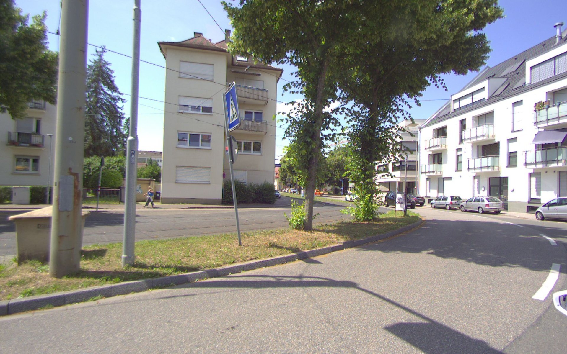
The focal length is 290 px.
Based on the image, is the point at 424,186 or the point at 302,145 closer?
the point at 302,145

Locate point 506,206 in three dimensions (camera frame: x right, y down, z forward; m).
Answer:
(20.08, 2.34, 26.39)

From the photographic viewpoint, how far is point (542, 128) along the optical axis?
2251 centimetres

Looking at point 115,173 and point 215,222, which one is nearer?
point 215,222

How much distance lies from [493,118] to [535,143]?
16.0 ft

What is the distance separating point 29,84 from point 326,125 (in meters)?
17.1

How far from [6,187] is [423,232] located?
24.8 metres

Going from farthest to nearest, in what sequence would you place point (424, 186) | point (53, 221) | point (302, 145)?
point (424, 186), point (302, 145), point (53, 221)

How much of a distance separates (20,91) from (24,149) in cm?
1241

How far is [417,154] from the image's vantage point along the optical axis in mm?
41063

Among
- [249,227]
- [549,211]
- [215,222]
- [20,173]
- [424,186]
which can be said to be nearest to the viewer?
[249,227]

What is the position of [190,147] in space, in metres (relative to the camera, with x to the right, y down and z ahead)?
(-8.45, -2.74, 25.87)

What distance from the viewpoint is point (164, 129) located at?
2545 centimetres

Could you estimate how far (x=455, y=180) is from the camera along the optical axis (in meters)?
33.2

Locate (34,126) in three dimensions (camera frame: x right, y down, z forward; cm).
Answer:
(-2295, -467, 2662)

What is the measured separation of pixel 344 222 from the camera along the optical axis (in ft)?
36.7

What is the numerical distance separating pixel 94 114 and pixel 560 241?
46.2 metres

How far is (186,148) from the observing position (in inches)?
1016

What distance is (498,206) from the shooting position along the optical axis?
24.6m

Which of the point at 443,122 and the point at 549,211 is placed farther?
the point at 443,122

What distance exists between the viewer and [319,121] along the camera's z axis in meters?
8.81

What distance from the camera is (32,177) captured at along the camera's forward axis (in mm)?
22823

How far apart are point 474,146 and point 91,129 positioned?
159 ft
